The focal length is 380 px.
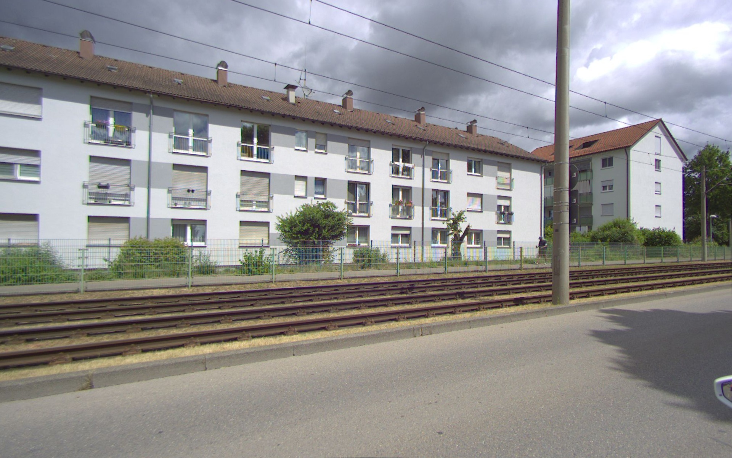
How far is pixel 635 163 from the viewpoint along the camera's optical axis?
43.9 meters

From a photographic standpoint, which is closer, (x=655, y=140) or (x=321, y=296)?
(x=321, y=296)

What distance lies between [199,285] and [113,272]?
11.8 feet

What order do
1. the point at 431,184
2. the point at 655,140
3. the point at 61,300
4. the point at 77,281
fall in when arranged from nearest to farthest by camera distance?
the point at 61,300
the point at 77,281
the point at 431,184
the point at 655,140

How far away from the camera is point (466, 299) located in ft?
31.4

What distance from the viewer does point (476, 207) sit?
98.7 feet

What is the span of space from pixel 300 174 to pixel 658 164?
46873 millimetres

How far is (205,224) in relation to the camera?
2024cm

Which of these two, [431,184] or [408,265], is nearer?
[408,265]

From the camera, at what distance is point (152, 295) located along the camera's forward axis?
9369mm

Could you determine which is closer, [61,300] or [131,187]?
[61,300]

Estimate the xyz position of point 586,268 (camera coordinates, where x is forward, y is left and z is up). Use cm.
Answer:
(1918, -1112, -181)

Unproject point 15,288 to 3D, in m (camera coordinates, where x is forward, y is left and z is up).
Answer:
(9.26, 8.71, -1.35)

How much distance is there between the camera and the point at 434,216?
28004 millimetres

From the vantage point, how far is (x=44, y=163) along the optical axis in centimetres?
1700

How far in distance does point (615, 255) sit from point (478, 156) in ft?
41.2

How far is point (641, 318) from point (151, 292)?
448 inches

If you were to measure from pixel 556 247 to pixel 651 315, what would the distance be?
2.19 m

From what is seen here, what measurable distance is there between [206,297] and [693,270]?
71.6 feet

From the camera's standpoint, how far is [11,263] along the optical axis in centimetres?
1077

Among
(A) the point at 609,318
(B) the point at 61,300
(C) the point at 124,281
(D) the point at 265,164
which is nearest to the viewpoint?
(A) the point at 609,318

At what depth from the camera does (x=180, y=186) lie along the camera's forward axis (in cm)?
1982

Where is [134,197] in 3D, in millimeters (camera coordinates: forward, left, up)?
(18665, 11684, 1620)
